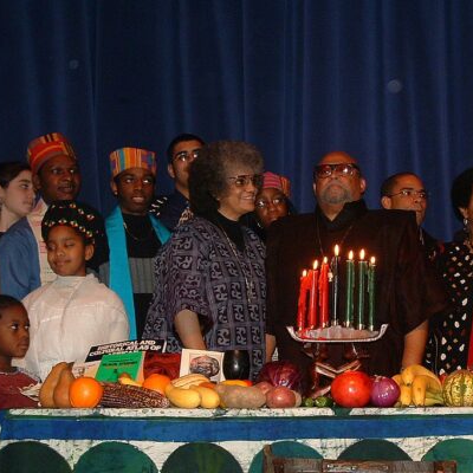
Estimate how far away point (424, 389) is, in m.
3.328
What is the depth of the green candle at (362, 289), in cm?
344.3
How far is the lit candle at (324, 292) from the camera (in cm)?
342.4
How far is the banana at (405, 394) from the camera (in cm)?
334.1
